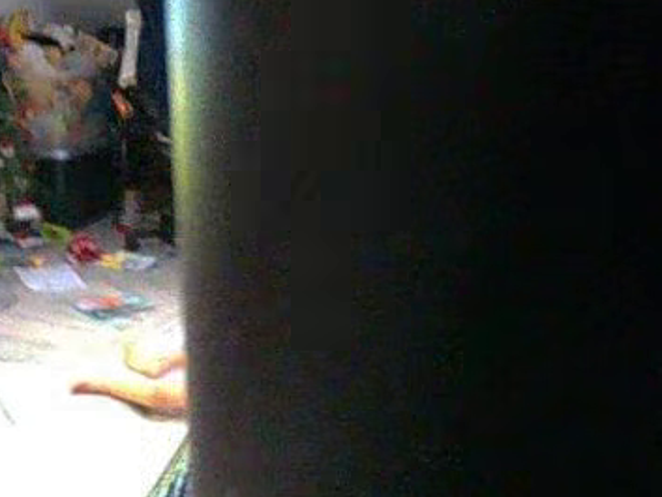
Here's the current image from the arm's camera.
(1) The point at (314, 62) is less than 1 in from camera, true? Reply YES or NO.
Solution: NO
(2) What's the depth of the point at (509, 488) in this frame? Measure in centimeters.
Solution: 5.7 cm
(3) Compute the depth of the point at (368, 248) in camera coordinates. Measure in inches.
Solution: 2.1 in
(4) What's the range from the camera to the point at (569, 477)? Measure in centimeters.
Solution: 5.7 cm
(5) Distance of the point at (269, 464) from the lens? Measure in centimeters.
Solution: 5.9 cm
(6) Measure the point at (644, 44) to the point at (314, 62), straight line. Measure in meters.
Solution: 0.021 m
